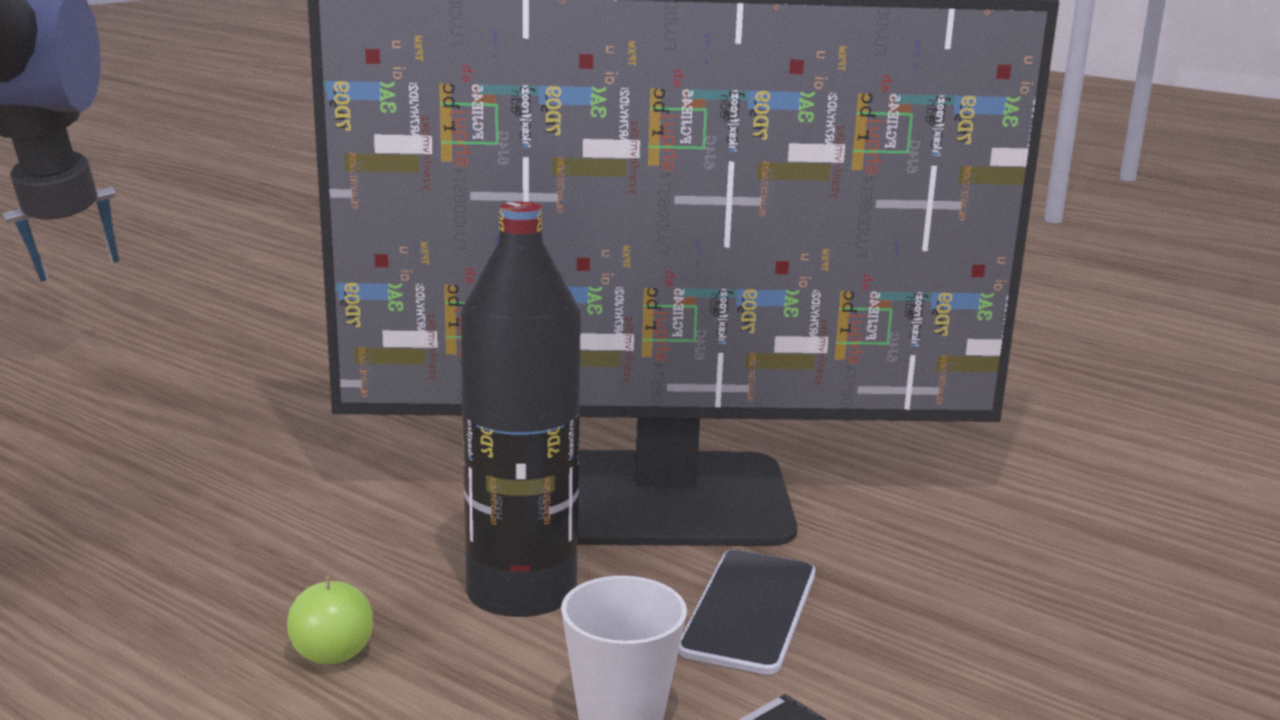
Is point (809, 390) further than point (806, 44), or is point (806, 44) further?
point (809, 390)

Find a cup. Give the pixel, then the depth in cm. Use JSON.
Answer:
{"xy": [617, 665], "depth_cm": 85.1}

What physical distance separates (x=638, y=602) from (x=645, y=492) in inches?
11.26

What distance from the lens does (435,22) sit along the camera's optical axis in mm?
1043

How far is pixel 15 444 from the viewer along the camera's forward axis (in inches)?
50.20

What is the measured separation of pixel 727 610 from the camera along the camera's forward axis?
3.359 ft

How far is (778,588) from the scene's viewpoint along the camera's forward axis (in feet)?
3.465

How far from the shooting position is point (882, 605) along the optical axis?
1053 mm

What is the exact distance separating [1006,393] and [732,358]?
45.1 cm

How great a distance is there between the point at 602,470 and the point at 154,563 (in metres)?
0.396

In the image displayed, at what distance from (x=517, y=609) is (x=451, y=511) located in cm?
18.3

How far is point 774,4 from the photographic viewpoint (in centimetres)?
104.8

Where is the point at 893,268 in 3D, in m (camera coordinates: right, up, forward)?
(0.215, 0.078, 1.132)

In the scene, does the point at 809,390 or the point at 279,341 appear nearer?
the point at 809,390

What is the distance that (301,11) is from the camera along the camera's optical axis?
4.286 metres

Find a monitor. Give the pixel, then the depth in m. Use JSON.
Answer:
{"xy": [686, 217], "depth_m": 1.108}

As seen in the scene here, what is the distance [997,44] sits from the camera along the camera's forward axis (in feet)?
3.497

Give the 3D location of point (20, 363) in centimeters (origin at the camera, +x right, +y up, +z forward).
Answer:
(-67.9, -0.4, 146.4)

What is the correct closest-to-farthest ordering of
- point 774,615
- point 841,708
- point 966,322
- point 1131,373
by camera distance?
point 841,708 < point 774,615 < point 966,322 < point 1131,373
